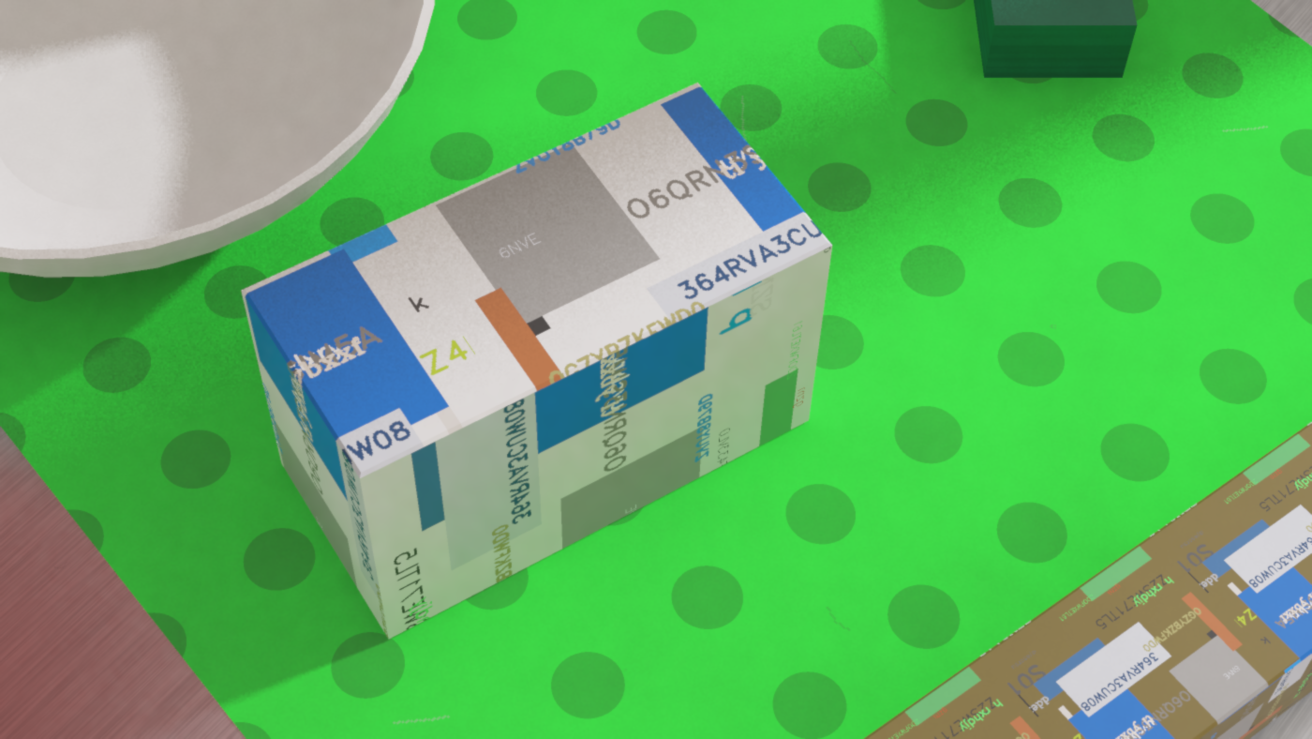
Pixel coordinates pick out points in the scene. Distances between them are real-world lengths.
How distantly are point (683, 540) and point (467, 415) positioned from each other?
0.094 meters

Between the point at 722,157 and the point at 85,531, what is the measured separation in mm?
190

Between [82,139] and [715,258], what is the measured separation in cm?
21.6

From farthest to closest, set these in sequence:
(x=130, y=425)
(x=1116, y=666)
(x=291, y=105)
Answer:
(x=291, y=105) > (x=130, y=425) > (x=1116, y=666)

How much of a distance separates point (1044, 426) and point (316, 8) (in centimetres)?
24.7

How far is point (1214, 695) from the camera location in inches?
19.84

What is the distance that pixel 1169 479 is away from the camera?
1.904 feet

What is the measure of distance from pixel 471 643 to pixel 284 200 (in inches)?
4.86

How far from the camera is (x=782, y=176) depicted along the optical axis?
63.6cm

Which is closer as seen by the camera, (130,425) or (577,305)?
(577,305)

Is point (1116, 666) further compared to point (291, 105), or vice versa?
point (291, 105)

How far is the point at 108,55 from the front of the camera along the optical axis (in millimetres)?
653

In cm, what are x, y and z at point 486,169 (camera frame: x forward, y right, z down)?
(63.6, -4.9, -5.8)

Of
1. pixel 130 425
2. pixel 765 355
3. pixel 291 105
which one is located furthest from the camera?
pixel 291 105

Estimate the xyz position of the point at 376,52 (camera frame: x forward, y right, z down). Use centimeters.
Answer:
(62.7, -8.0, -9.0)

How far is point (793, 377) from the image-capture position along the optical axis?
1.853ft

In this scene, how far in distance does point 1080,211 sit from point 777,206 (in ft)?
0.449

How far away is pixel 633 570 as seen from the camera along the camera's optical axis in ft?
1.845

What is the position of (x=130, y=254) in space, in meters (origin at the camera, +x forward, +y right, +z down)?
(0.554, -0.132, -0.029)

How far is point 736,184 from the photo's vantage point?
1.753ft

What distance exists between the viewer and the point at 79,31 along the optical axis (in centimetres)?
65.8

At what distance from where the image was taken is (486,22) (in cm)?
66.9

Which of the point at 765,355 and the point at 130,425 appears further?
the point at 130,425
